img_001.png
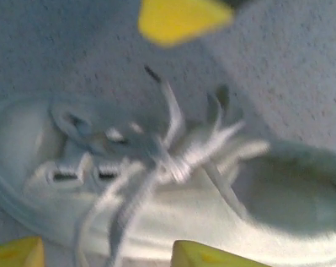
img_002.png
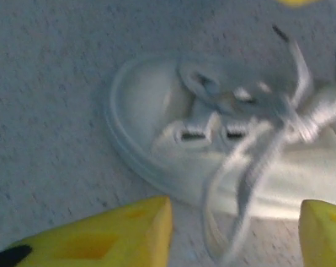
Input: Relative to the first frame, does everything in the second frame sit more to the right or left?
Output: right
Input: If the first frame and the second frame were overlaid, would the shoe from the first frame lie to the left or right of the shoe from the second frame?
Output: left
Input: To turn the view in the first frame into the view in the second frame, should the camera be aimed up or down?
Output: down
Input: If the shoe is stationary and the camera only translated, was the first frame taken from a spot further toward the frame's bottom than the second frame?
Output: no
